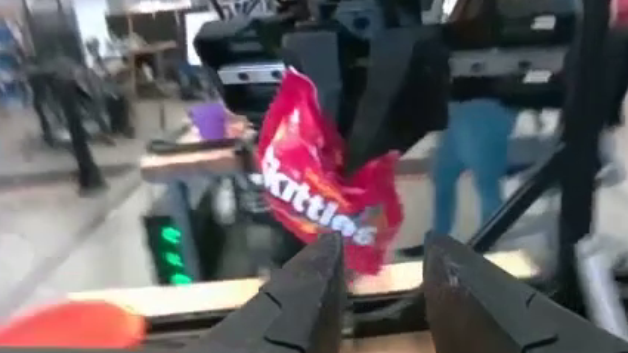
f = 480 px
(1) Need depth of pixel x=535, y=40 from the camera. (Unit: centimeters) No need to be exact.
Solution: 20
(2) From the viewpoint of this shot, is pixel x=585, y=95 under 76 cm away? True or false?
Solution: True.
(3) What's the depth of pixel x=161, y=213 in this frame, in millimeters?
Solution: 2180
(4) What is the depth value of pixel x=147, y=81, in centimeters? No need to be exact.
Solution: 551
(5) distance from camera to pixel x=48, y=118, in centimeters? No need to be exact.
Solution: 541
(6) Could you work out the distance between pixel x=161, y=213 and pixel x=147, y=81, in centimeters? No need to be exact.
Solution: 375
